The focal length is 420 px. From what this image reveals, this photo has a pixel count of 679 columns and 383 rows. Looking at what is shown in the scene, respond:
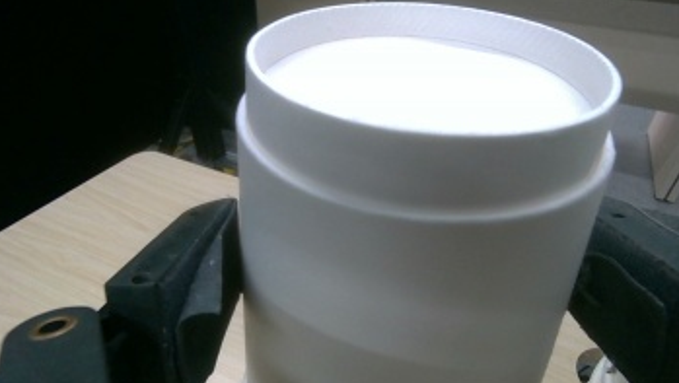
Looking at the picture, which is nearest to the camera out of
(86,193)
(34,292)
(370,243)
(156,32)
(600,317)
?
(370,243)

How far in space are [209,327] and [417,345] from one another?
3.3 centimetres

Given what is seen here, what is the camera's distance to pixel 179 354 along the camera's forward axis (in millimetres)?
67

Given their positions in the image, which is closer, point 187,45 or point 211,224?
point 211,224

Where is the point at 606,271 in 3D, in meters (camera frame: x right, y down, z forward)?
(0.049, 0.015, 0.076)

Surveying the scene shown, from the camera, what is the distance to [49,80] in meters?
0.920

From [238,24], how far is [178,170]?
38.02 inches

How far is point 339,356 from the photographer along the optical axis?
68 mm

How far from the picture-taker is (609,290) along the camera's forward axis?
75 millimetres

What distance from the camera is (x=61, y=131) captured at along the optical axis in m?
0.972

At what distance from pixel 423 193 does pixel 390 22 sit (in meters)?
0.050

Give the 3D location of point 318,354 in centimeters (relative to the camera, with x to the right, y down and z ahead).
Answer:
(-0.3, 2.7, 7.0)

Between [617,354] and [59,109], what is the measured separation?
3.685 ft

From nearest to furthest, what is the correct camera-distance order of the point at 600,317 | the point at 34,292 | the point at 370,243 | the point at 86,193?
1. the point at 370,243
2. the point at 600,317
3. the point at 34,292
4. the point at 86,193

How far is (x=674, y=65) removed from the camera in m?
1.171

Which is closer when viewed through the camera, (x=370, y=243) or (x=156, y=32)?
(x=370, y=243)

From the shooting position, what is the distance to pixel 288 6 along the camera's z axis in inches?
63.23

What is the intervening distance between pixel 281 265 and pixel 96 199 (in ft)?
1.564

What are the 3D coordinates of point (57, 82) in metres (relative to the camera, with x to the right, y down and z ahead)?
(-0.608, -0.236, 0.938)

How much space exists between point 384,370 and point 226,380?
0.268 metres

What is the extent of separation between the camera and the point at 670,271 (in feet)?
0.209

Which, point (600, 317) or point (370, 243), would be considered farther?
point (600, 317)

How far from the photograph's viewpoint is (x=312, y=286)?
64mm
